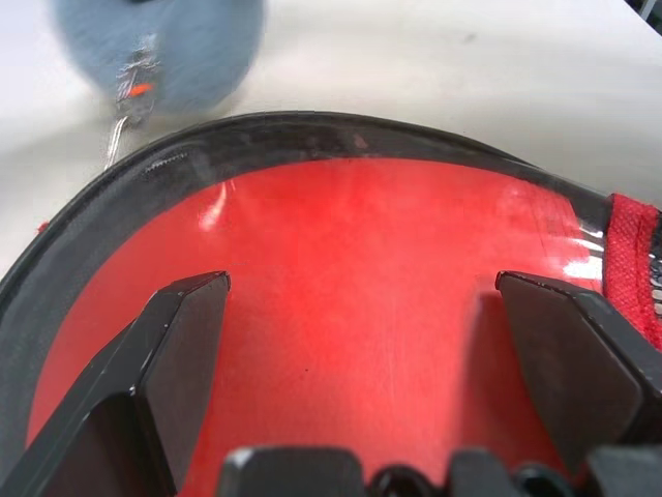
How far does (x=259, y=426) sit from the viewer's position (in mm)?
92

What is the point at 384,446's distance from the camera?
0.299 ft

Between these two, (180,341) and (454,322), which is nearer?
(180,341)

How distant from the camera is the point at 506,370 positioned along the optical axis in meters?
0.098

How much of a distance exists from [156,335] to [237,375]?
0.121 feet

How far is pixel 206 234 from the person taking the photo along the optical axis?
0.399 feet

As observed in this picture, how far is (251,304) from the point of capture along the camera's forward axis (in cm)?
10.8

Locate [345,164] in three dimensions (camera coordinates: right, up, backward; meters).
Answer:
(0.004, 0.031, -0.141)

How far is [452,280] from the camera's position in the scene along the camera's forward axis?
4.43 inches

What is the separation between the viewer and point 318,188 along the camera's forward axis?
134mm

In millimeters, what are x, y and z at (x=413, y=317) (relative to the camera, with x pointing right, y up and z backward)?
(21, -16, -104)

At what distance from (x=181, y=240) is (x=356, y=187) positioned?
58 mm

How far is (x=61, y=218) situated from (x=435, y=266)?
4.30 inches

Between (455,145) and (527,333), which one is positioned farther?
(455,145)

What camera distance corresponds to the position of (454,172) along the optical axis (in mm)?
140

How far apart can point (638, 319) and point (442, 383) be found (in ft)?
0.208

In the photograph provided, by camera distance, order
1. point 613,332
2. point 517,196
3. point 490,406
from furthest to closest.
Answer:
1. point 517,196
2. point 490,406
3. point 613,332

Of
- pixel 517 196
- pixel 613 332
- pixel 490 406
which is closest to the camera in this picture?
pixel 613 332

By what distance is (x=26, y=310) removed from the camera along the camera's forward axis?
4.02 inches

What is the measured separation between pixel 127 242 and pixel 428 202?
0.308 ft

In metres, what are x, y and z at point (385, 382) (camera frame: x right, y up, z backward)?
(0.012, -0.030, -0.096)

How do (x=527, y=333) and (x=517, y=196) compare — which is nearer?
(x=527, y=333)
